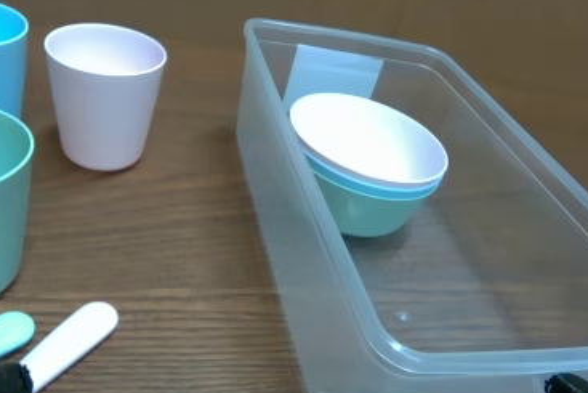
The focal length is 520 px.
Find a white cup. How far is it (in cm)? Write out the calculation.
Location: (104, 58)
Endpoints: (105, 24), (105, 169)
Apparent span = 169 - 24 = 145 px
Actual span ≈ 10.1 cm
Distance from the camera = focal length × actual span / apparent span = 520 × 10.1 / 145 = 36.2 cm
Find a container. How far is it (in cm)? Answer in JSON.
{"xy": [510, 292], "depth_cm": 36.3}
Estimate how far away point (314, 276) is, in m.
0.245
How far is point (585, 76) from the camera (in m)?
0.784
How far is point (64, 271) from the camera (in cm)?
29.9
